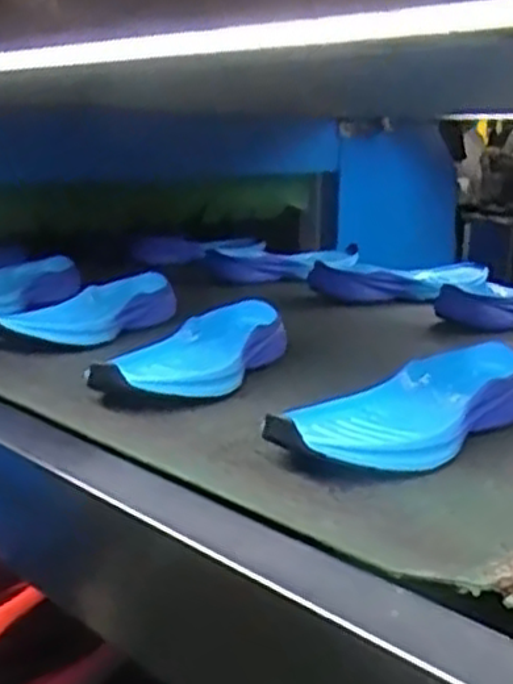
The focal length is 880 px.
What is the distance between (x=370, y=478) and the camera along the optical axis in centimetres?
51.3

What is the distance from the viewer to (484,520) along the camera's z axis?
18.06 inches

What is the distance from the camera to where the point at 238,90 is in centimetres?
102.2

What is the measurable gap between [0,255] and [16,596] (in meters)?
0.456

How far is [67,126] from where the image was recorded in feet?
3.048

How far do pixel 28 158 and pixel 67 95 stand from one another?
109mm

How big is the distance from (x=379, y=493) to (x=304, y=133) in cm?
81.8

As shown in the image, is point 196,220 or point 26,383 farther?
point 196,220

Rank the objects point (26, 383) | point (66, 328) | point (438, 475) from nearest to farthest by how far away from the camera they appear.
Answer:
1. point (438, 475)
2. point (26, 383)
3. point (66, 328)

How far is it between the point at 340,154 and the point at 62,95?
572 mm

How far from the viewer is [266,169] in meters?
1.222

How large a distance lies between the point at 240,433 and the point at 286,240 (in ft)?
2.743

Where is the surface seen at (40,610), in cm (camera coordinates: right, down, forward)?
(-28.6, 35.6, 114.7)

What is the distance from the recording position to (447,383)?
63.1cm

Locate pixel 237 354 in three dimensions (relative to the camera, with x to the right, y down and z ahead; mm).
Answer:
(-15, 11, 717)

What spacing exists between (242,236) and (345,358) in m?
0.470

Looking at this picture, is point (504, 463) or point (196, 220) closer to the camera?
point (504, 463)

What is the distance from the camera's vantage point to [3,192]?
1009mm

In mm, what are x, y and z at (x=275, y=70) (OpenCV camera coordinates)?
(23, -309, 1032)

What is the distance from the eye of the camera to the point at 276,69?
103.1 cm

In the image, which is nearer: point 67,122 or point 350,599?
point 350,599

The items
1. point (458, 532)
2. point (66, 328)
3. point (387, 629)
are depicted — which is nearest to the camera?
point (387, 629)

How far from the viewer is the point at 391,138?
1.397 metres
